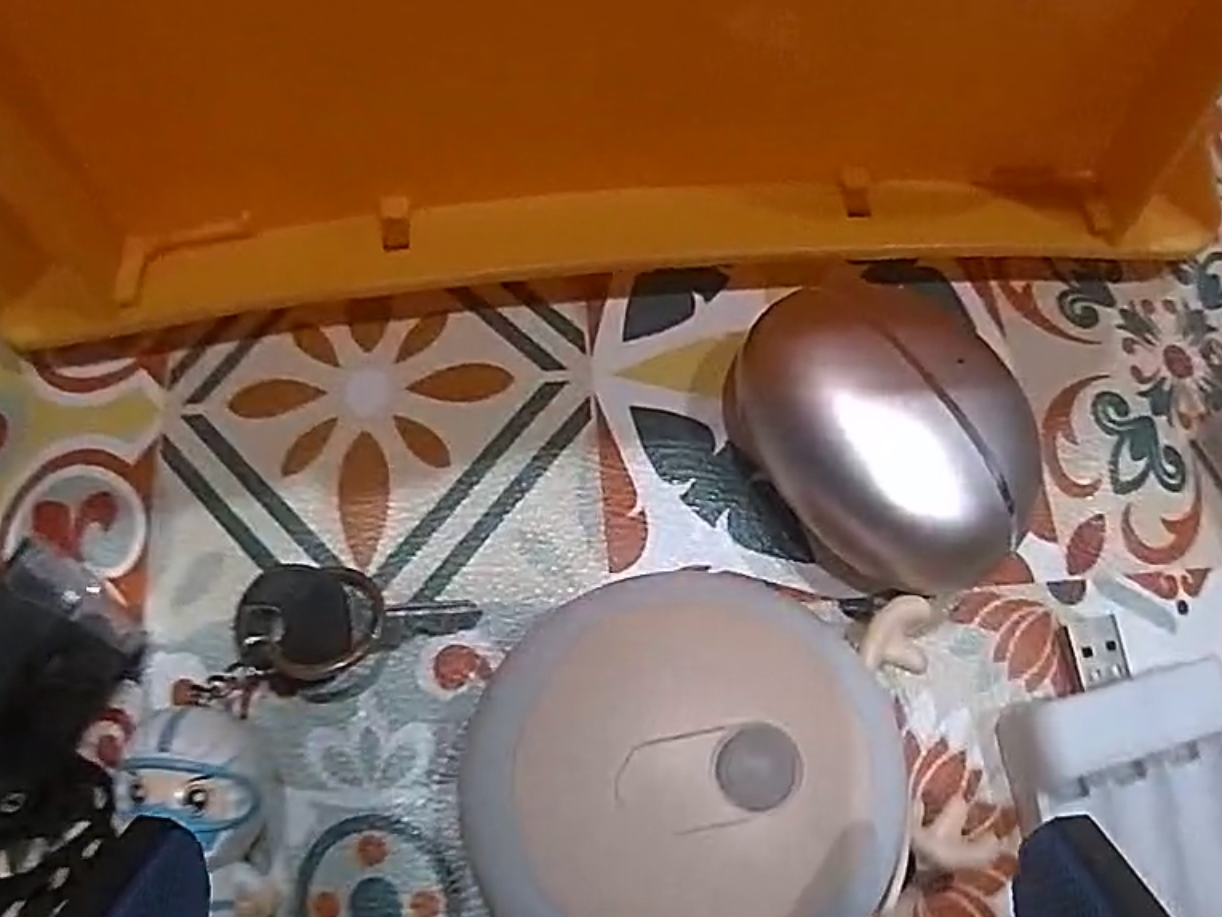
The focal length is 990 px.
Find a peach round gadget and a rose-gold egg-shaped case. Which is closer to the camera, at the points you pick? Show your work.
Peach round gadget: pixel (683, 800), depth ≈ 13.7 cm
Rose-gold egg-shaped case: pixel (880, 452), depth ≈ 16.3 cm
Comparison: 13.7 < 16.3
Closer: peach round gadget
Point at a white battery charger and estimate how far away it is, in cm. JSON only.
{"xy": [1152, 757], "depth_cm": 16.5}
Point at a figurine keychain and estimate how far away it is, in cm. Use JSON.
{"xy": [304, 620], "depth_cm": 17.1}
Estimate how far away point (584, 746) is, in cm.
14.0
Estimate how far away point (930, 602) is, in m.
0.17
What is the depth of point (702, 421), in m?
0.19
